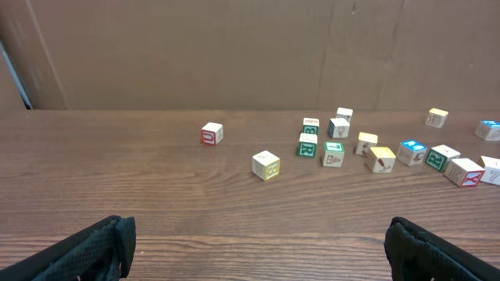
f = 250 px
1. If you numbered the Y-printed cube @ (266,162) and the green-faced cube @ (441,154) from left to right, which would get number 1: the Y-printed cube @ (266,162) or the green-faced cube @ (441,154)?
[a] the Y-printed cube
[b] the green-faced cube
[a]
2. Suppose the Y-printed cube @ (266,162) was accidentally set down in the green-faced cube @ (441,154)'s spot. To return it, should it go right or left in this view?
[a] right
[b] left
[b]
